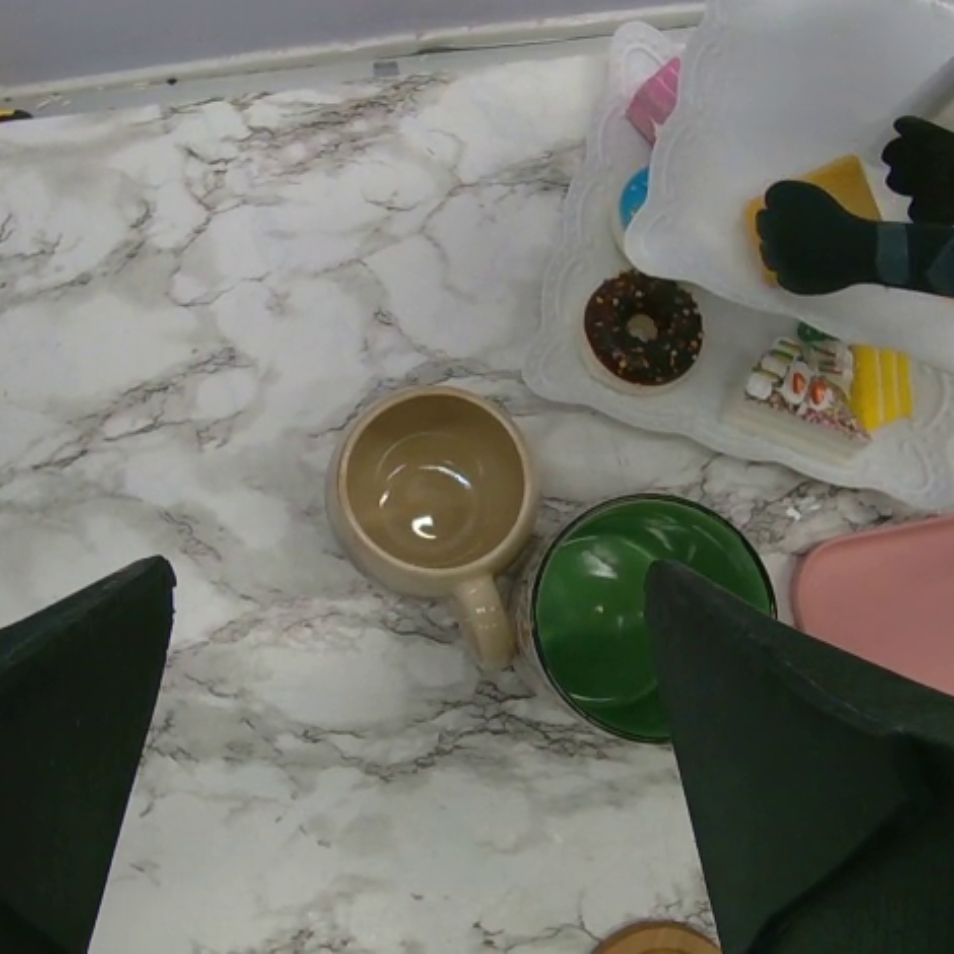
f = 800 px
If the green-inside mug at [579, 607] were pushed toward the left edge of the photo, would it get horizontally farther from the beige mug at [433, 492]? No
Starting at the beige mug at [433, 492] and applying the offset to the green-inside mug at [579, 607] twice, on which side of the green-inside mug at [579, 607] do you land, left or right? Right
